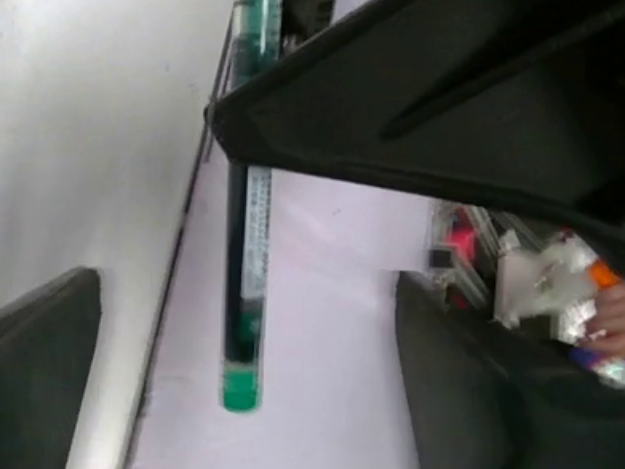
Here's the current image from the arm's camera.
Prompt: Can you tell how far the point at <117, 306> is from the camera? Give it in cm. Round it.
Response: 29 cm.

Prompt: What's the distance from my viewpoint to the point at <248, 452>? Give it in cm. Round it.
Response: 40 cm.

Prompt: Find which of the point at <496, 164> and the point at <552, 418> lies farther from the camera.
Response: The point at <496, 164>.

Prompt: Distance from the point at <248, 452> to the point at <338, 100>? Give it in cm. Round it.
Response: 33 cm.

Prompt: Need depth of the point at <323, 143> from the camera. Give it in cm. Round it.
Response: 12 cm.

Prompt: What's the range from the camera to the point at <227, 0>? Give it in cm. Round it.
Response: 37 cm.

